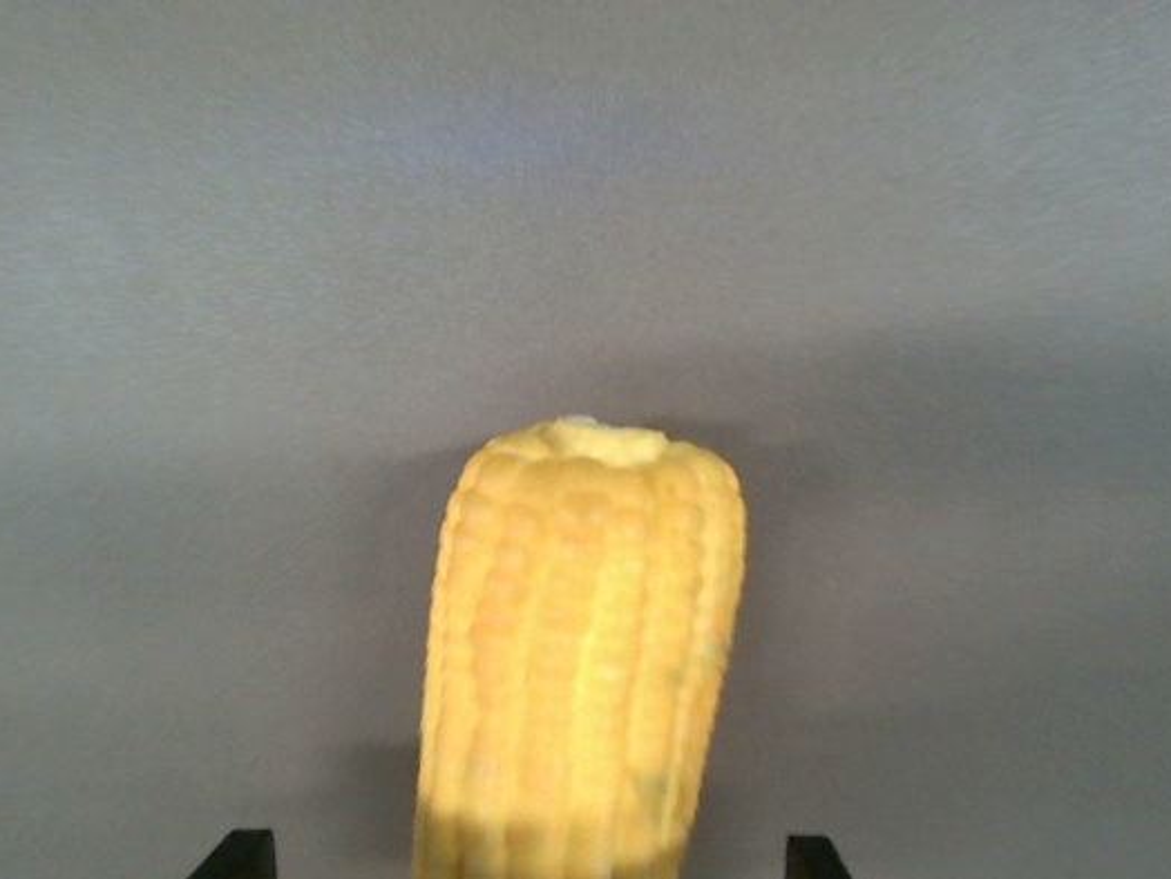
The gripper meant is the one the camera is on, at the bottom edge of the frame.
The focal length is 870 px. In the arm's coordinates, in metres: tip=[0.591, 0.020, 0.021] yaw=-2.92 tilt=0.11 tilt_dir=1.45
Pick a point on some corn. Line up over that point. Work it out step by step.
Corn: at (582, 672)
Spot straight below the gripper: (538, 855)
Error right in the picture ≈ 0.011 m
Error up in the picture ≈ 0.048 m
Picture right, in the arm's axes = (cos(yaw), sin(yaw)) = (cos(-2.92), sin(-2.92)) = (-0.976, -0.220)
Picture up, in the arm's axes = (-sin(yaw), cos(yaw)) = (0.220, -0.976)
Move = error right × picture right + error up × picture up = 0.011 × (-0.976, -0.220) + 0.048 × (0.220, -0.976) = (0.000, -0.049) m
Goal = tip + move = (0.591, 0.020) + (0.000, -0.049) = (0.591, -0.029) m
Length of the move = √(0.000² + (-0.049)²) = 0.049 m
Already lined up (within 0.02 m)? 0.049 ≥ 0.02, so no
